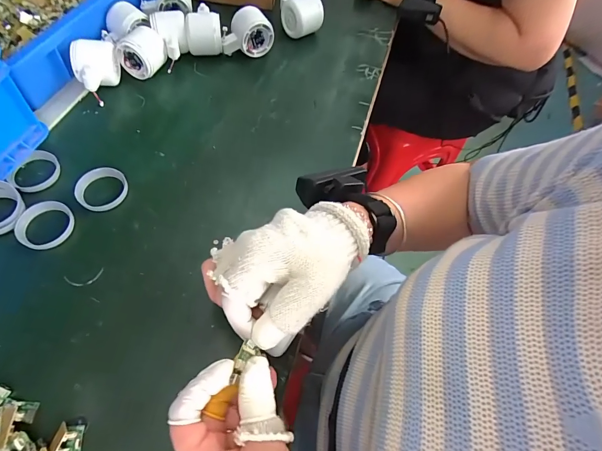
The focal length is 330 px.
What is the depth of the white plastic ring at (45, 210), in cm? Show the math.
Endpoints: (14, 226), (74, 226)
True size ~ 7.0 cm
Size in pixels = 74 - 14 = 60 px
Distance = focal length * true size / size in pixels = 330 * 7.0 / 60 = 38.5 cm
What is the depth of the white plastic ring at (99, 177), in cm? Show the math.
Endpoints: (74, 189), (128, 189)
True size ~ 6.6 cm
Size in pixels = 128 - 74 = 54 px
Distance = focal length * true size / size in pixels = 330 * 6.6 / 54 = 40.3 cm
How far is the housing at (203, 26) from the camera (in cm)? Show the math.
Endpoints: (203, 3), (203, 56)
True size ~ 8.5 cm
Size in pixels = 56 - 3 = 53 px
Distance = focal length * true size / size in pixels = 330 * 8.5 / 53 = 52.9 cm
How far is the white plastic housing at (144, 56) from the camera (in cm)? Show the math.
Endpoints: (122, 68), (161, 36)
True size ~ 7.5 cm
Size in pixels = sqrt((161 - 122)**2 + (68 - 36)**2) = 50 px
Distance = focal length * true size / size in pixels = 330 * 7.5 / 50 = 49.5 cm
